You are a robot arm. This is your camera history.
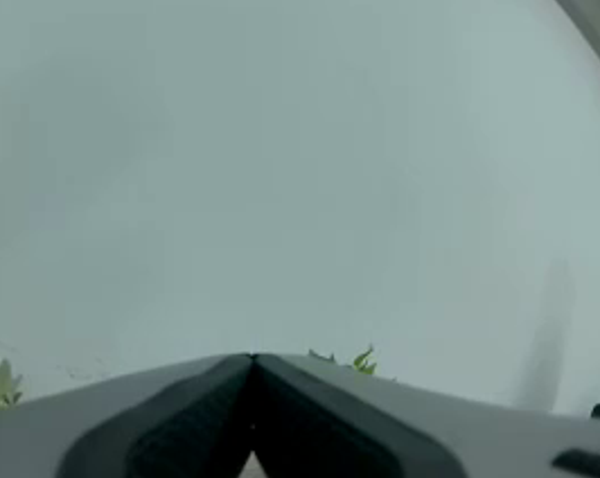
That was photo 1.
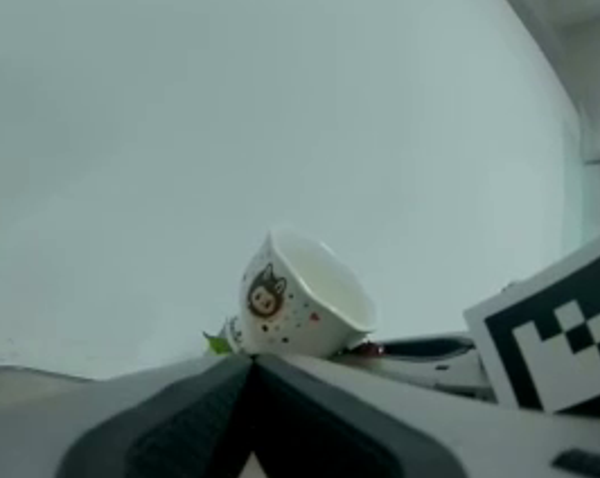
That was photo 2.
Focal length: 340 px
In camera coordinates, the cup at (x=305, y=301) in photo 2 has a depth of 21 cm.
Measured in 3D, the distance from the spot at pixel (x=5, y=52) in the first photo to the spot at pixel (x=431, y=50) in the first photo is 89 cm.
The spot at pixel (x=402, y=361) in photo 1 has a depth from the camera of 67 cm.
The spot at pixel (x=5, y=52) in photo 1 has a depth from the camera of 36 cm.
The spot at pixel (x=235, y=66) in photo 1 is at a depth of 53 cm.
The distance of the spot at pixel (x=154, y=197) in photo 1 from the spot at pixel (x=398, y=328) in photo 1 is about 51 cm.
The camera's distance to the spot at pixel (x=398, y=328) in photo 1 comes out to 67 cm.
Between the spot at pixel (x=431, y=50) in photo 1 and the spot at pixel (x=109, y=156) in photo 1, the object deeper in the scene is the spot at pixel (x=431, y=50) in photo 1.
